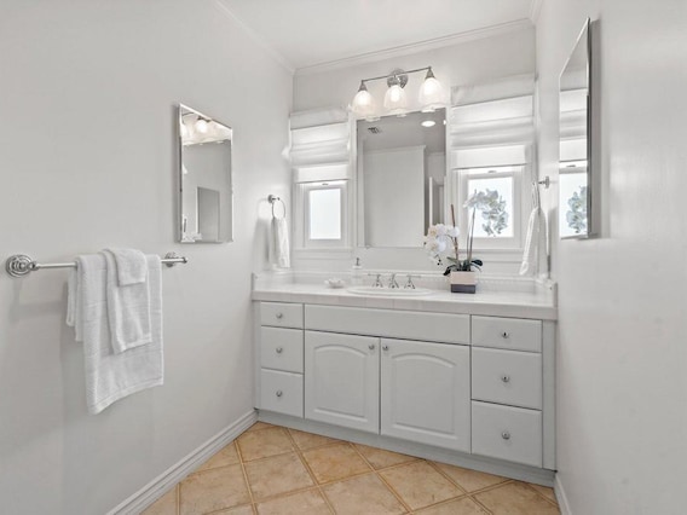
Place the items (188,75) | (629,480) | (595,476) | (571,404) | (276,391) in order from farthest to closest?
1. (276,391)
2. (188,75)
3. (571,404)
4. (595,476)
5. (629,480)

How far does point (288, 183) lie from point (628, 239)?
2.31m

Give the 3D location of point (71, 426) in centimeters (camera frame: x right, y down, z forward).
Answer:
(-98, 61, 135)

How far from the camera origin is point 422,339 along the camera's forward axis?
81.1 inches

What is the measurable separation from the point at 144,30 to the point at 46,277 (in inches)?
44.9

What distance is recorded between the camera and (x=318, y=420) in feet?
7.47

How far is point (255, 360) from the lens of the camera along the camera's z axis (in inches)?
96.6

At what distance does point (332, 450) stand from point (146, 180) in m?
1.72

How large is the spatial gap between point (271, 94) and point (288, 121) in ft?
0.90

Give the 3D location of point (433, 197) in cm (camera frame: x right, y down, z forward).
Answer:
(60, -40, 261)

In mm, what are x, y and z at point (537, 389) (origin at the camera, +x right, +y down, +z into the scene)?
(911, 624, 1846)

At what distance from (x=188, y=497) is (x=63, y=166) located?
1517 millimetres

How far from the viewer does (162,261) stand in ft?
5.58

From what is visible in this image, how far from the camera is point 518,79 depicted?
2367mm

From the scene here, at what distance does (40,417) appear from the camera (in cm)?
124

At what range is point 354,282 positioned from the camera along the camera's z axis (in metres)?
2.76

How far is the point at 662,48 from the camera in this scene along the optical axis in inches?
29.6

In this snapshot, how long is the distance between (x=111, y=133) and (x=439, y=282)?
6.51ft

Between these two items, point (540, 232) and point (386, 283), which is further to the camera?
point (386, 283)

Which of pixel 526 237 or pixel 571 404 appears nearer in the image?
pixel 571 404

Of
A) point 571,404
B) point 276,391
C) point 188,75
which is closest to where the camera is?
point 571,404

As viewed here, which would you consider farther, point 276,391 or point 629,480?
point 276,391

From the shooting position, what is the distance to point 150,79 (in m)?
1.69
